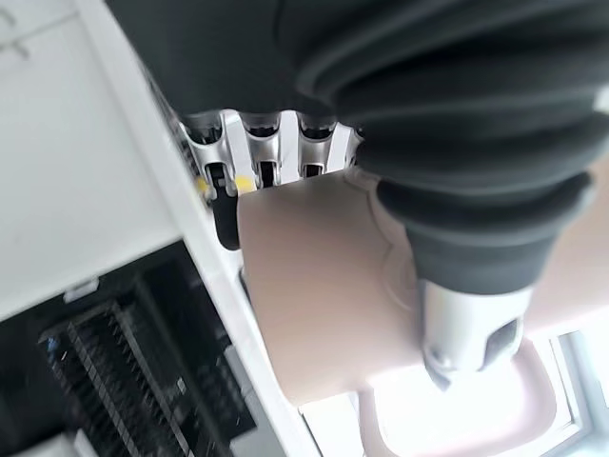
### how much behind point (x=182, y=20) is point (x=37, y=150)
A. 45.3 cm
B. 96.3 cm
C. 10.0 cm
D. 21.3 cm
A

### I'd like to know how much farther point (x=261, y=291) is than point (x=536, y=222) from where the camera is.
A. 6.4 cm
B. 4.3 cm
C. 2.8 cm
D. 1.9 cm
B

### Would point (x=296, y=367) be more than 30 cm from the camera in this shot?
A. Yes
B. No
B

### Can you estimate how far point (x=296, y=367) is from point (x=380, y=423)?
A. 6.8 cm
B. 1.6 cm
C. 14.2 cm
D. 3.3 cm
D

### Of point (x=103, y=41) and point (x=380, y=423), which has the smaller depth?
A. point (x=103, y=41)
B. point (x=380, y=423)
B

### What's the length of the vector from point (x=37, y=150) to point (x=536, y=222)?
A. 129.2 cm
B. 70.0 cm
B

